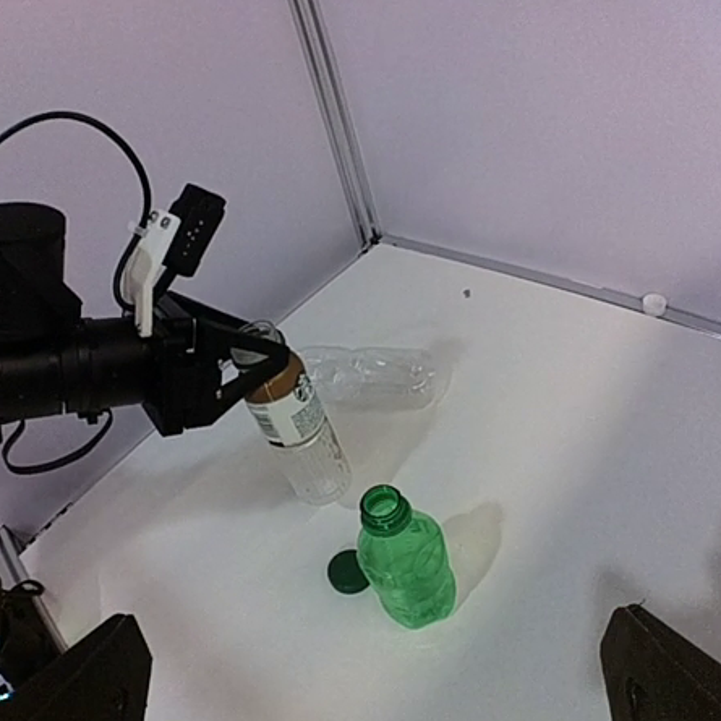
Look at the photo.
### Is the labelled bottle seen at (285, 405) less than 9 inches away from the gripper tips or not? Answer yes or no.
no

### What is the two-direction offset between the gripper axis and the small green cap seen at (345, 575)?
left 19 millimetres and down 270 millimetres

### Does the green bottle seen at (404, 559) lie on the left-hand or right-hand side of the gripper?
right

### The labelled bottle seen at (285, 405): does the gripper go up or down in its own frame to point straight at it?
down

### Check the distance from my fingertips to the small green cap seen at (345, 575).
389 millimetres

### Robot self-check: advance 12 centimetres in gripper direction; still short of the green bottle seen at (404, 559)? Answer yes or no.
yes

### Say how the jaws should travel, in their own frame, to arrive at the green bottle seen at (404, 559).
right 23 millimetres, down 167 millimetres and forward 195 millimetres

